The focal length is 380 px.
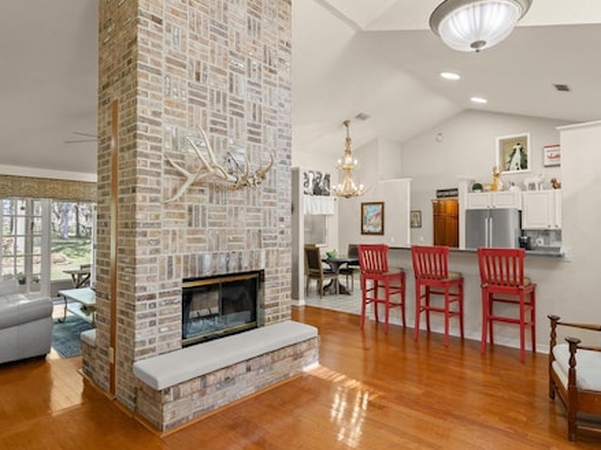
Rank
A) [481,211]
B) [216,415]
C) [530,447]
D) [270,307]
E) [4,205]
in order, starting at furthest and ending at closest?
[481,211]
[4,205]
[270,307]
[216,415]
[530,447]

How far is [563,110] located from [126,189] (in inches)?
272

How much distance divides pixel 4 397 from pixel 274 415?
84.8 inches

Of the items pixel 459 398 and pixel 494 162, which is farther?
pixel 494 162

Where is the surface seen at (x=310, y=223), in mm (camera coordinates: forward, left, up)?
(9177, -248, 33)

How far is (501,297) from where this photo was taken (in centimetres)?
407

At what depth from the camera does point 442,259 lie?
412cm

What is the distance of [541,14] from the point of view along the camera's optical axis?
3456mm

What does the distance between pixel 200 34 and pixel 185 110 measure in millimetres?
634

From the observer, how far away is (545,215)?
6.84 m

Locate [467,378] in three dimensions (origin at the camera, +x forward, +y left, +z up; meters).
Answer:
(3.27, -1.46, -1.33)

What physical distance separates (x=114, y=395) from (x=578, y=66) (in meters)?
5.68

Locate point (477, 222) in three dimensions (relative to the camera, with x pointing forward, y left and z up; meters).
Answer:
(7.41, -3.51, 0.05)

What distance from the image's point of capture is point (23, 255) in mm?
6385

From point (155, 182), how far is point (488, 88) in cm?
549

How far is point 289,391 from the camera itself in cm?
304

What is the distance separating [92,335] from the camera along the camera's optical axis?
3.26 m

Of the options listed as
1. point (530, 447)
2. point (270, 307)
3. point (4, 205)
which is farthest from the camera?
point (4, 205)

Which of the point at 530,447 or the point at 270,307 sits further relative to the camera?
the point at 270,307

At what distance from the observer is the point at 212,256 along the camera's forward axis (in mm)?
3064

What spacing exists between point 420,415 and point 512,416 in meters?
0.63

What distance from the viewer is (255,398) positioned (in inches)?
115

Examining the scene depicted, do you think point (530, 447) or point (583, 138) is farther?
point (583, 138)
